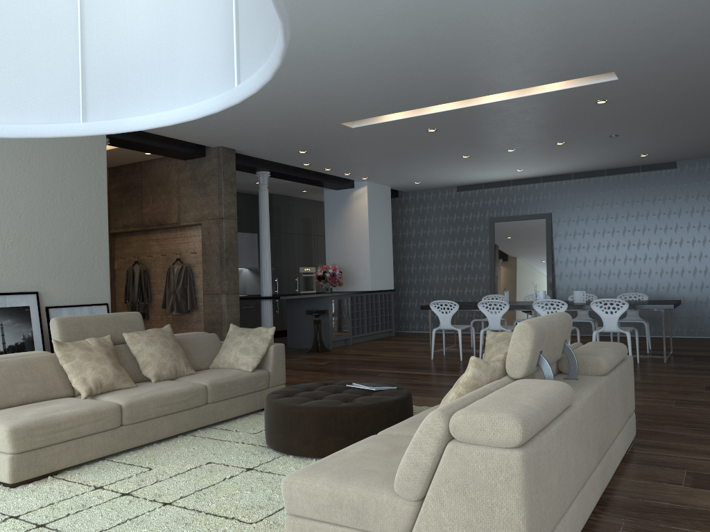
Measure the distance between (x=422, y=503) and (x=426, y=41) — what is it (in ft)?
12.1

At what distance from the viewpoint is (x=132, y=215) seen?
30.1ft

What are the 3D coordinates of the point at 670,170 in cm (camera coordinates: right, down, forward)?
(539, -163, 1050)

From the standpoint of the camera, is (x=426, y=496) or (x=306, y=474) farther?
(x=306, y=474)

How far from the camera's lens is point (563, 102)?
6.65 metres

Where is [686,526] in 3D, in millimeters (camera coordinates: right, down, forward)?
(1491, 1170, 2763)

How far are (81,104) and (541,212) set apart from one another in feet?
37.8

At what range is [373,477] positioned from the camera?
7.77 ft

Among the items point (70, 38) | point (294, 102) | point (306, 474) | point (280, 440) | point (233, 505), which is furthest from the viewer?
point (294, 102)

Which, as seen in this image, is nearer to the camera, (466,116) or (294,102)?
(294,102)

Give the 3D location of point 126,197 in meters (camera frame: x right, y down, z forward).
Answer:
(-3.43, -1.03, 9.22)

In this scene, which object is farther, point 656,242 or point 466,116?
point 656,242

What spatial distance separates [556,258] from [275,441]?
8671 millimetres

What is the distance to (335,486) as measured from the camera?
2344 millimetres

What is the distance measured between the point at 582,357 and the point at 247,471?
6.77ft

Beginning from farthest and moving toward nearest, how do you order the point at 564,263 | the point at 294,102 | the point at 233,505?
the point at 564,263 > the point at 294,102 > the point at 233,505

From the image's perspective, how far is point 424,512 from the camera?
215 centimetres

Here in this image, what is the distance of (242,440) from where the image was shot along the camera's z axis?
4444 mm

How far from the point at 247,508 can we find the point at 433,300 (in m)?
9.95

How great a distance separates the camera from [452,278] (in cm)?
1257

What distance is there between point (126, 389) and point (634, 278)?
9.11 m

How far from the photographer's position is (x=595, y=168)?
10959mm

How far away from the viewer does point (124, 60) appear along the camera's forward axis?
808 millimetres
